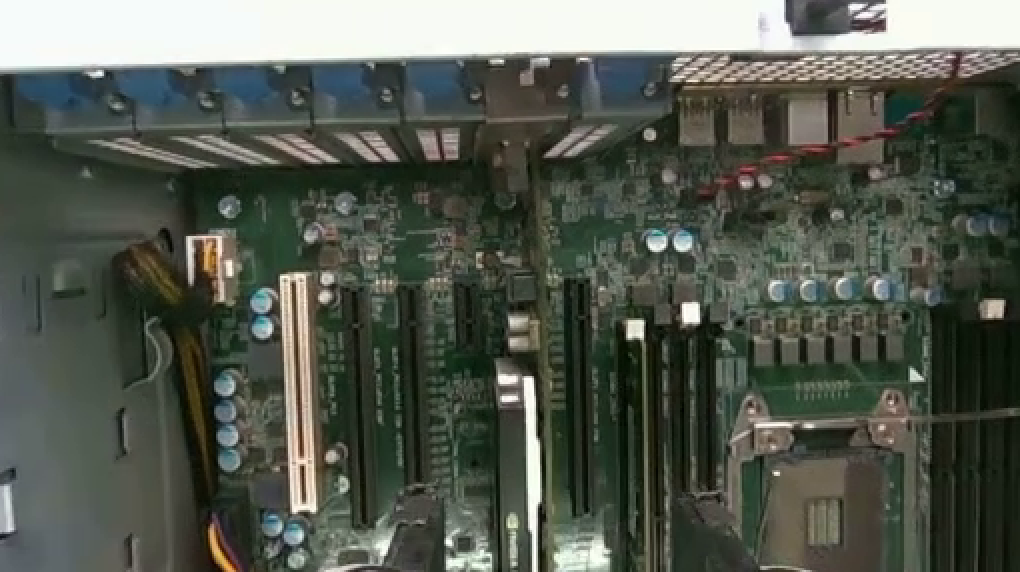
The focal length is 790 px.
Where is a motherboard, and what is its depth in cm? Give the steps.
Position in the image: (691, 309)
Edge pixels: (221, 470), (930, 373)
Size in pixels = √((930 - 221)² + (470 - 373)²) = 716 px
True size ≈ 27.0 cm
Depth = focal length × true size / size in pixels = 790 × 27.0 / 716 = 29.8 cm
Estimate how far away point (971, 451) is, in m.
0.30
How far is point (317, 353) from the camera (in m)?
0.29
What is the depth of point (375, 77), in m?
0.18
